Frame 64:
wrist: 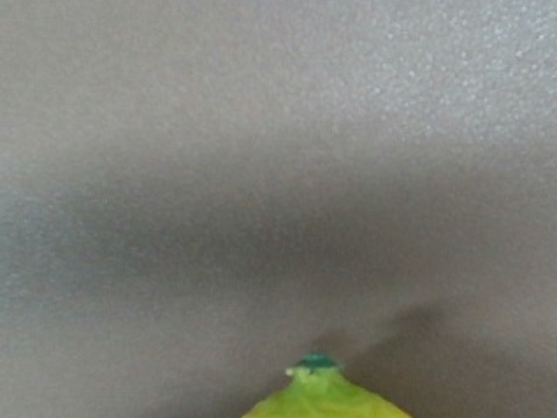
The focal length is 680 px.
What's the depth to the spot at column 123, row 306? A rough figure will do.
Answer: Estimated at 6 inches.
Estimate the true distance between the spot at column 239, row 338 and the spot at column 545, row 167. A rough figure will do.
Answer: Estimated: 3 inches.
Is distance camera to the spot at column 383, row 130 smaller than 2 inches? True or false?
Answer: False
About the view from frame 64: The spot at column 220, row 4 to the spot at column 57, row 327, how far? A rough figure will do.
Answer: Best guess: 3 inches.
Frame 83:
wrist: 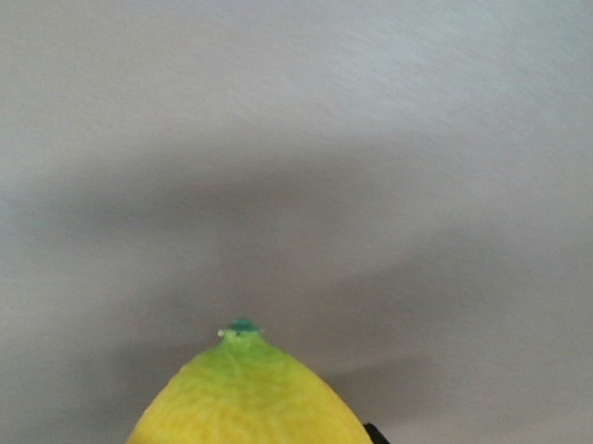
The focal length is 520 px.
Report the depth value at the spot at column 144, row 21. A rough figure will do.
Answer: Approximately 7 inches.
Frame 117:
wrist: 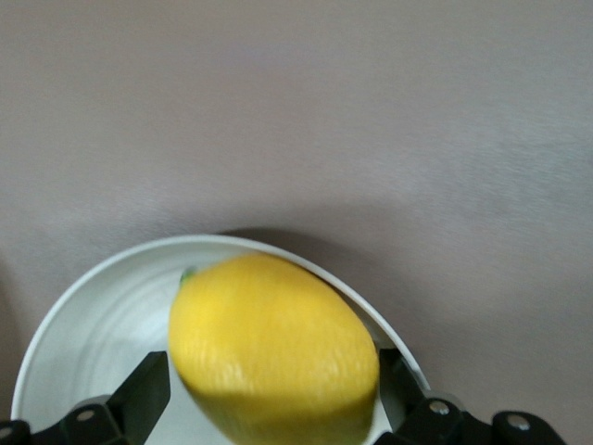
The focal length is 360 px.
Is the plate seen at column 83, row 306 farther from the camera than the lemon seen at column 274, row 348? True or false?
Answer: True
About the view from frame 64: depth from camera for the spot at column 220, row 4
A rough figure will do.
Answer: Close to 5 inches.
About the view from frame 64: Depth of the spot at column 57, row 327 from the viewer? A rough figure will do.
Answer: Close to 6 inches.
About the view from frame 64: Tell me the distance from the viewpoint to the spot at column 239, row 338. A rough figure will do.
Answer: The camera is 6 inches from the spot at column 239, row 338.
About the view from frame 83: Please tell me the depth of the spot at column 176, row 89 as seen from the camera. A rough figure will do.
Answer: It's about 7 inches away.
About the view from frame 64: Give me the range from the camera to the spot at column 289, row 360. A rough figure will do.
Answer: 5 inches or so.
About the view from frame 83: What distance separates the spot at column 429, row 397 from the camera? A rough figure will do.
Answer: 8 inches from the camera.
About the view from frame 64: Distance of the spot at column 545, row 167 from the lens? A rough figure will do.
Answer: Estimated at 5 inches.
